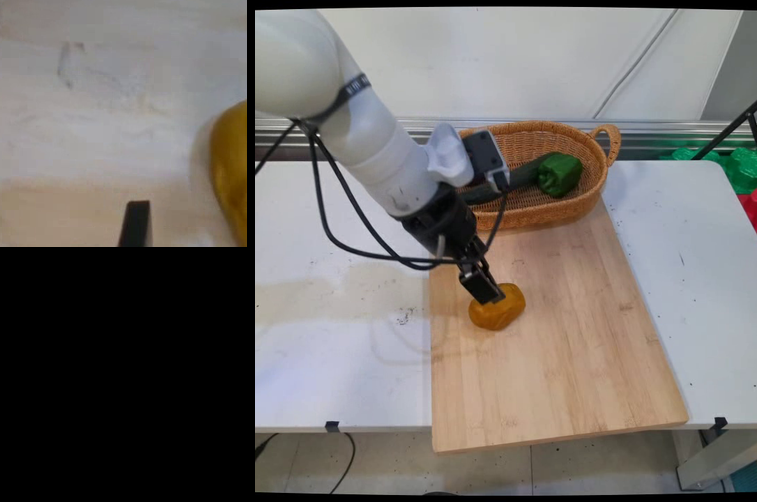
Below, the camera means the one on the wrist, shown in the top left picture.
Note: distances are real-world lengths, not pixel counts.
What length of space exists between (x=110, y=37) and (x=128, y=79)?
0.073 feet

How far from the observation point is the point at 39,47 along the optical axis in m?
0.305

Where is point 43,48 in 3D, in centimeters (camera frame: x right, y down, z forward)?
(-3.8, -3.6, 30.5)

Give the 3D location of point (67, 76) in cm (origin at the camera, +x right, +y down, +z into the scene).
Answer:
(-2.6, -2.2, 30.2)

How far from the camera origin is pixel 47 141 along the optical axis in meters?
0.299

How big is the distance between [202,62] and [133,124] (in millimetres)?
43

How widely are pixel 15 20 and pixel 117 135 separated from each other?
0.074 metres

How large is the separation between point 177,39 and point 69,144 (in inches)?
2.78

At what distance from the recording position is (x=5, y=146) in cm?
30.0

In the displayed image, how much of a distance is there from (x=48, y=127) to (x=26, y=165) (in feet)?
0.066

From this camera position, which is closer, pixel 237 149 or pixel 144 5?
pixel 237 149

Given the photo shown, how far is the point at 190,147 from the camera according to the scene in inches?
11.48

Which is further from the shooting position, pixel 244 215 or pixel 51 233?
pixel 51 233

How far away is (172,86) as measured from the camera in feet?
0.972

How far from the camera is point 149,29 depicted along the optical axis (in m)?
0.301

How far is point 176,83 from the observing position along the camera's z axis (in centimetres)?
29.6

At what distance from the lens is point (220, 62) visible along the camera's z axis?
0.295 metres

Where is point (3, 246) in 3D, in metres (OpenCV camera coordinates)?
(-0.053, 0.055, 0.294)

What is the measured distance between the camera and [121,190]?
0.958ft

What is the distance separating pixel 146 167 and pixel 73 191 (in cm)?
3.5
